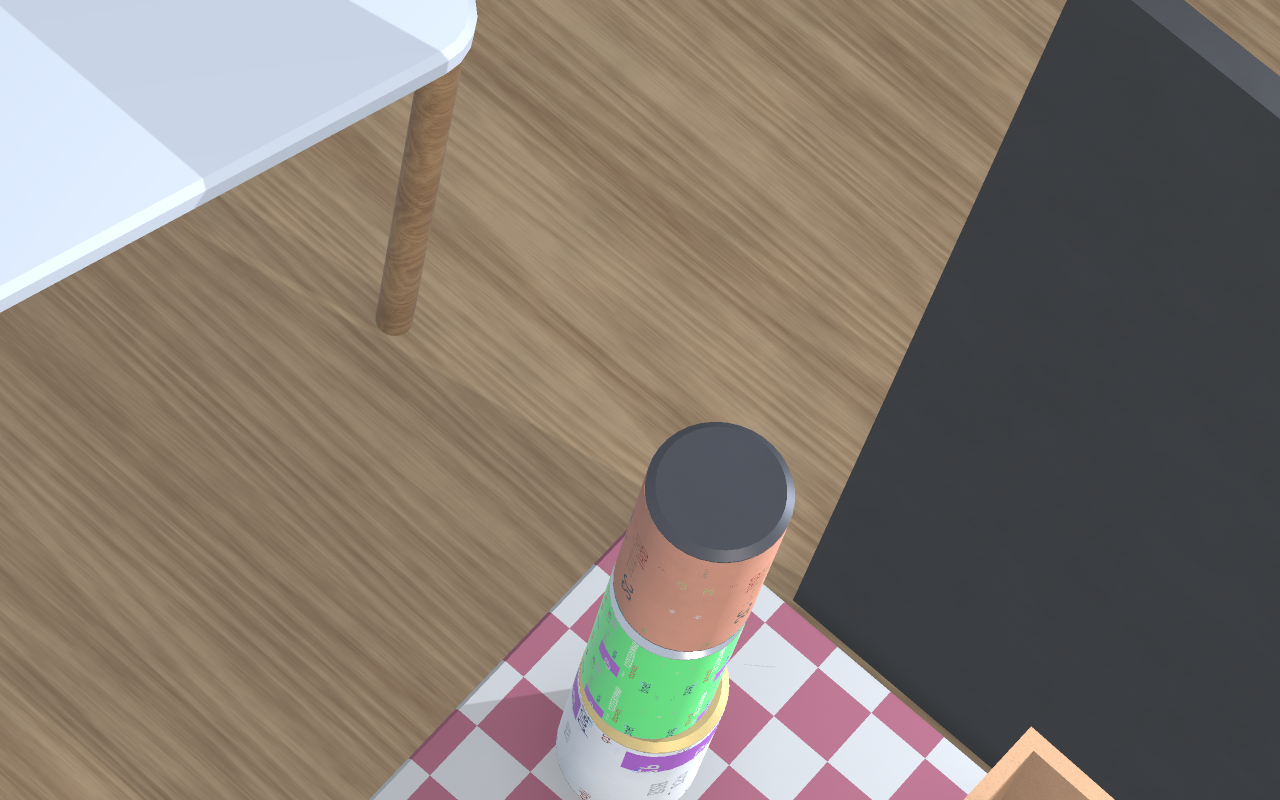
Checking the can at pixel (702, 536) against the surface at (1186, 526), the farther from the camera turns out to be the surface at (1186, 526).
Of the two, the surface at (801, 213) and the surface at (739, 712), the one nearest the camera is the surface at (739, 712).
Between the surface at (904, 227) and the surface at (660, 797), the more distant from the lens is the surface at (904, 227).
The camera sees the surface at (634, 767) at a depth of 2.07 metres.
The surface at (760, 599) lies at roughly 2.20 metres from the camera.
